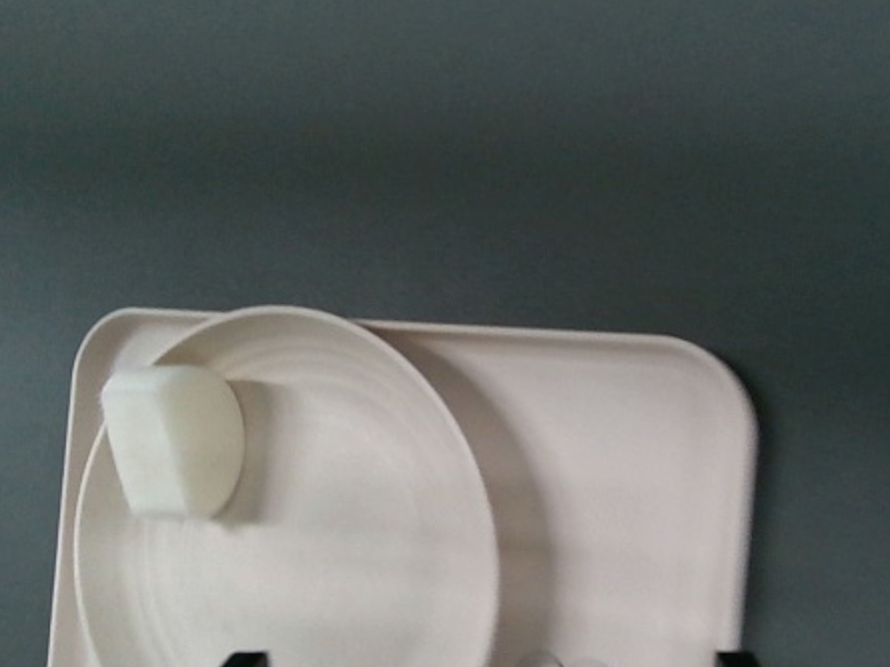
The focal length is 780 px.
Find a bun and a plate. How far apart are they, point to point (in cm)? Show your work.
Bun: pixel (175, 441), depth ≈ 29.9 cm
Plate: pixel (325, 587), depth ≈ 32.1 cm
Offset across the image ≈ 8.1 cm
Depth offset = 32.1 - 29.9 = 2.2 cm
Total distance = √(offset across the image² + depth offset²) = √(8.1² + 2.2²) = 8.4 cm
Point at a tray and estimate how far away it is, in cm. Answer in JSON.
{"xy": [644, 487], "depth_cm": 28.0}
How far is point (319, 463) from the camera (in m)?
0.324
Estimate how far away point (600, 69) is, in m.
0.293
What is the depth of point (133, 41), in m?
0.368
